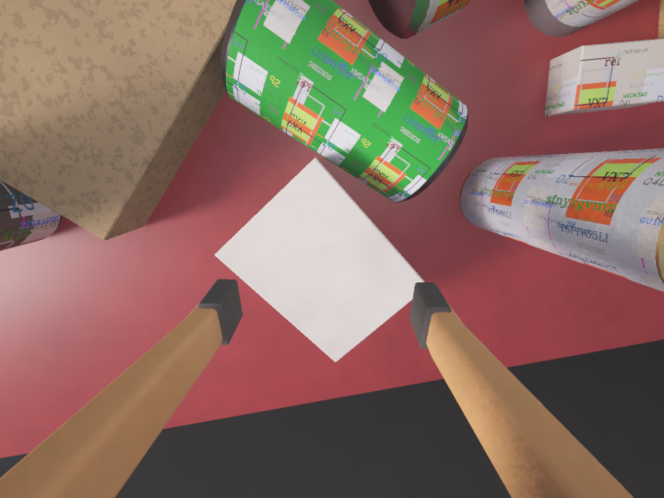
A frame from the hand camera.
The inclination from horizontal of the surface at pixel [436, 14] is 80 degrees.
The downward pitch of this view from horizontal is 73 degrees.
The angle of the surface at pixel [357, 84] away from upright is 88 degrees.
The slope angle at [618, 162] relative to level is 90 degrees.
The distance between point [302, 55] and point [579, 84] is 177 millimetres.
